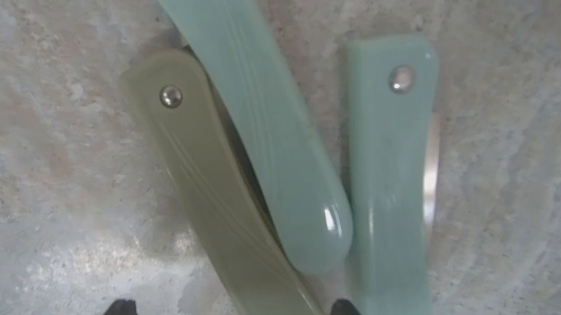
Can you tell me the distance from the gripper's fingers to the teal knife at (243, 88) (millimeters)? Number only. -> 55
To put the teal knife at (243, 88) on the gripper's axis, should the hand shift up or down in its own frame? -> up
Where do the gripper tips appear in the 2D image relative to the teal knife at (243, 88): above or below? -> below
